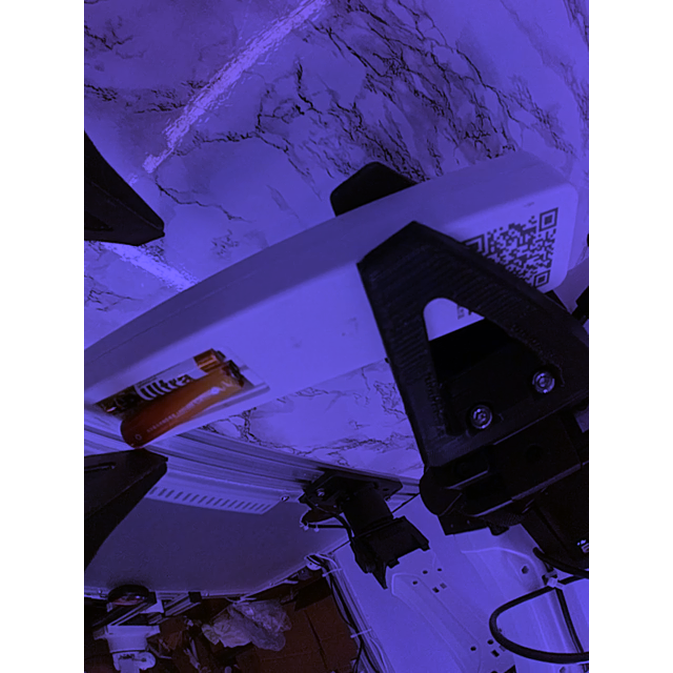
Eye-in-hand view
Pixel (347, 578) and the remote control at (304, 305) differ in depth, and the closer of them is the remote control at (304, 305).
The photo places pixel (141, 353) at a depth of 0.079 m.
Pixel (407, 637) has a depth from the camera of 0.521 m.
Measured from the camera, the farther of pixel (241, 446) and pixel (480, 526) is pixel (241, 446).
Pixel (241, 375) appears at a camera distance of 0.090 m.
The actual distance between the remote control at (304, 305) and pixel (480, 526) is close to 0.209 m.
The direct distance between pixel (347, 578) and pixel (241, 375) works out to 0.756 m.
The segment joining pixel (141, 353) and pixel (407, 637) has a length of 0.755 m.
